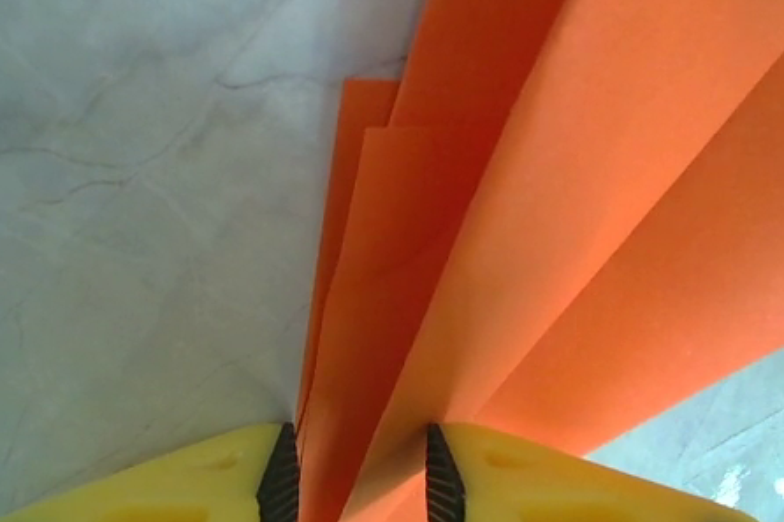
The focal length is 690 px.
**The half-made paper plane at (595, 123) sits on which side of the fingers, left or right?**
Right.

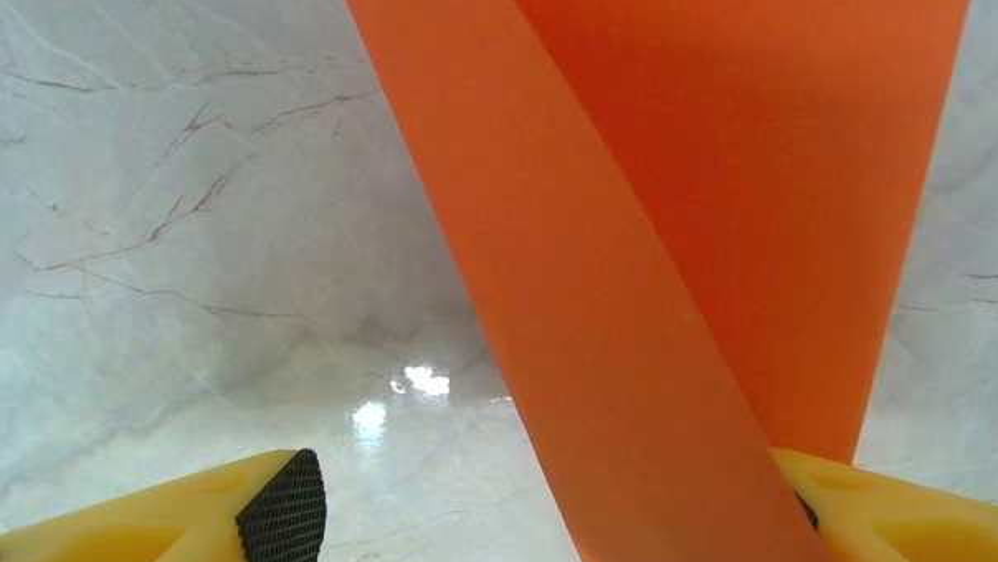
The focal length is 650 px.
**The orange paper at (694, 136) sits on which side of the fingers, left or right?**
Right.

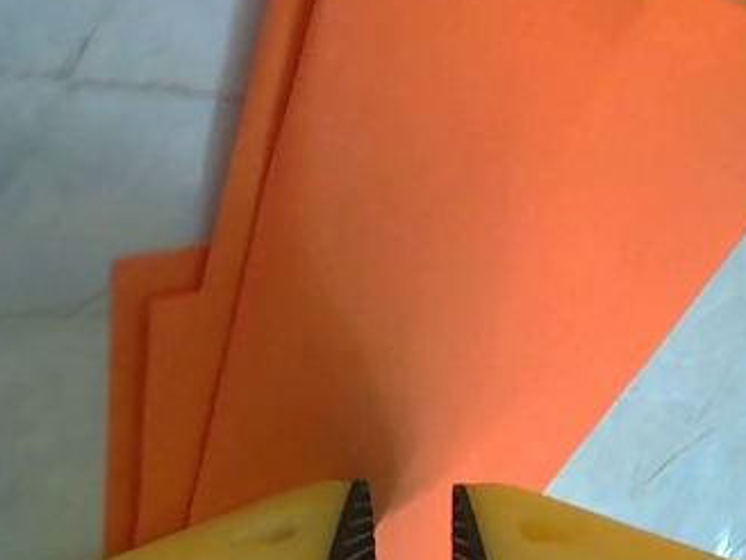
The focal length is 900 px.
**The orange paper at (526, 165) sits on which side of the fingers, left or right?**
Right.

